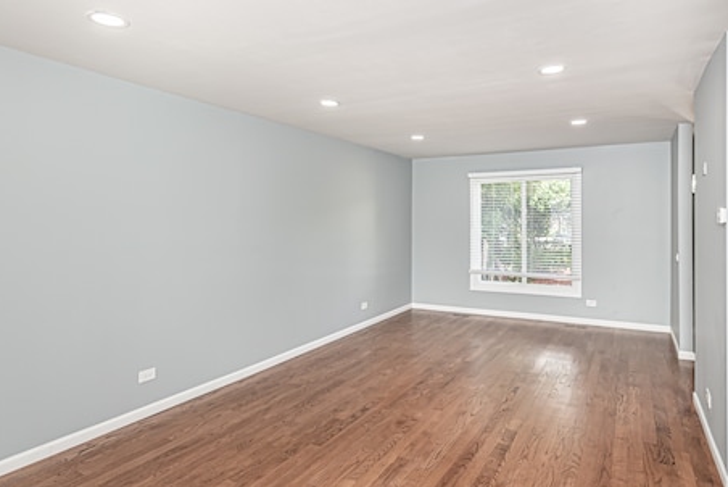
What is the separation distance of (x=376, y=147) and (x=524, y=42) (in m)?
3.82

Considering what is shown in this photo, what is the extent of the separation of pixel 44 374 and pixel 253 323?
1695 millimetres

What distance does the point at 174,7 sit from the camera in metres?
2.12

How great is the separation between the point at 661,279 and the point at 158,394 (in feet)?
18.4

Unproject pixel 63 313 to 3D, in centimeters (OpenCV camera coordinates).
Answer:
(-189, 43, 307)

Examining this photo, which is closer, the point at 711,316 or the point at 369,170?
the point at 711,316

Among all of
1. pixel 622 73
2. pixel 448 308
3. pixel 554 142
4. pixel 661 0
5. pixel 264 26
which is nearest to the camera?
pixel 661 0

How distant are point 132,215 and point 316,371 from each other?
2.16m

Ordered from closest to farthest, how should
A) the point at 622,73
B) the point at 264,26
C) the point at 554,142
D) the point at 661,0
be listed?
the point at 661,0 → the point at 264,26 → the point at 622,73 → the point at 554,142

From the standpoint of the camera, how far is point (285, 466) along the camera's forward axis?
2.78 metres

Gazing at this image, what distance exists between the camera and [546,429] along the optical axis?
10.1ft

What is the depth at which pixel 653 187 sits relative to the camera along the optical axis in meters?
5.29

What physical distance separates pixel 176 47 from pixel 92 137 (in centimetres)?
100

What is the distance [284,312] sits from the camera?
188 inches

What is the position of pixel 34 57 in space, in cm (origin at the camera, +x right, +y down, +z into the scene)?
(-200, -115, 286)

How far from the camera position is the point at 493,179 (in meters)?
6.46

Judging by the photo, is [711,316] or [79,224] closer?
[711,316]

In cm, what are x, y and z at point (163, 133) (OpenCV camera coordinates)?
(-155, -88, 360)

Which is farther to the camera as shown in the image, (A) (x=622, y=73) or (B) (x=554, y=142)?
(B) (x=554, y=142)

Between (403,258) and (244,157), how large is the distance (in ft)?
11.2

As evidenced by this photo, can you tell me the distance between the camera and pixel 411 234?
7.20 m

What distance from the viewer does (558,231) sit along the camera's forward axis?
6.00m

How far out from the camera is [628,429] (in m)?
3.01
